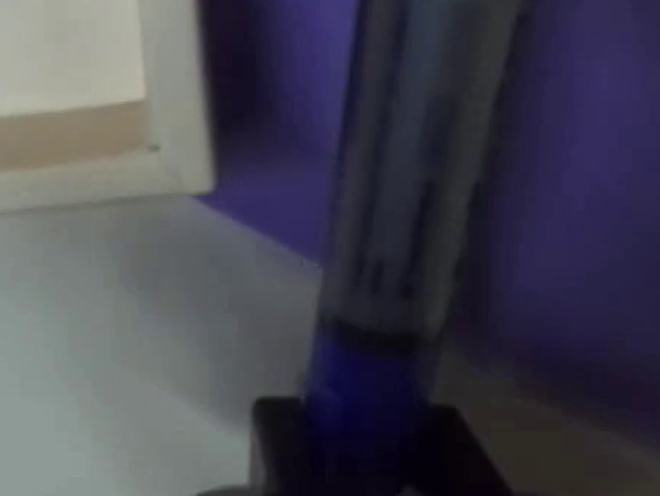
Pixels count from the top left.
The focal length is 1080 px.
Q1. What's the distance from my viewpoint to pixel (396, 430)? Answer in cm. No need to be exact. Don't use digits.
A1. Fifteen centimetres.

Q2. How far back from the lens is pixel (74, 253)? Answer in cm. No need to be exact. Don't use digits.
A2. Seventeen centimetres.

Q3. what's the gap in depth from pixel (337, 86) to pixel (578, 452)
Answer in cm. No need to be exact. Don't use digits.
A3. Three centimetres.

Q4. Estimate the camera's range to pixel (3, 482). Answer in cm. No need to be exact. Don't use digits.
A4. Nineteen centimetres.

